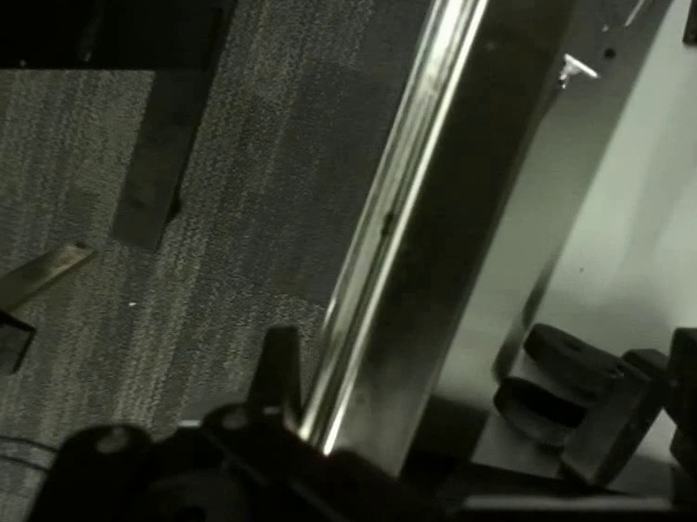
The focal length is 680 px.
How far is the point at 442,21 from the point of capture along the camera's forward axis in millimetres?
118

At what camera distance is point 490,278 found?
197 millimetres

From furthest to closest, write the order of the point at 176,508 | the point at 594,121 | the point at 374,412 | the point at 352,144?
the point at 352,144 → the point at 594,121 → the point at 374,412 → the point at 176,508

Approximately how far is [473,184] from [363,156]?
0.86m

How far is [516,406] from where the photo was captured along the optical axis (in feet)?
0.62

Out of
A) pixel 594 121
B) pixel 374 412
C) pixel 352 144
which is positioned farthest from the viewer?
pixel 352 144

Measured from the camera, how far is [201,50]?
2.807 feet

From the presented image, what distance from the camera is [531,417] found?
184 millimetres

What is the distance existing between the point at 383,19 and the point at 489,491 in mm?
830

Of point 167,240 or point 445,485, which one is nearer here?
point 445,485

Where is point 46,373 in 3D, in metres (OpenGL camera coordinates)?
(-0.455, -0.170, -1.037)

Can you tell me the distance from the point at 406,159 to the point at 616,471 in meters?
0.11

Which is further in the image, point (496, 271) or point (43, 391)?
point (43, 391)

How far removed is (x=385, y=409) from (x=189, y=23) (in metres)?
0.72

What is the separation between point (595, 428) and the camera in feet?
0.57

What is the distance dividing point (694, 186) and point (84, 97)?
0.90 meters

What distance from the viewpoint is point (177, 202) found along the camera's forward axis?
38.07 inches

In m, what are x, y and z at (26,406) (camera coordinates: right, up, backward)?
(-0.494, -0.223, -1.054)

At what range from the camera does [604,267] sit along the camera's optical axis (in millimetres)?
197

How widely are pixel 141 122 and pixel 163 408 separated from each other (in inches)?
17.24

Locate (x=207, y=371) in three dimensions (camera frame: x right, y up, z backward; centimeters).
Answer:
(-21.6, -16.9, -104.8)

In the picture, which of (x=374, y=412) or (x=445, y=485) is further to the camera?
(x=445, y=485)

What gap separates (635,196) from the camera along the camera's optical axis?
0.625 feet
